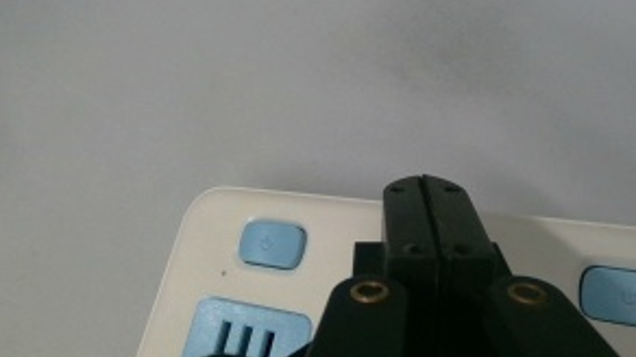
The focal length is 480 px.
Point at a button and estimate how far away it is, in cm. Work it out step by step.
Position in the image: (271, 244)
Endpoints: (269, 267), (276, 220)
Apparent size = sqrt((276 - 269)^2 + (267 - 220)^2) = 48 px
Physical size: about 1.3 cm
Distance from the camera = focal length * physical size / apparent size = 480 * 1.3 / 48 = 13.0 cm
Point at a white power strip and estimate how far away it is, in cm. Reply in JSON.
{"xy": [238, 236], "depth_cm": 12.9}
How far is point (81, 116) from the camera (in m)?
0.213
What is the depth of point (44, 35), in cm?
24.6
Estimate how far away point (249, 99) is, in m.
0.186
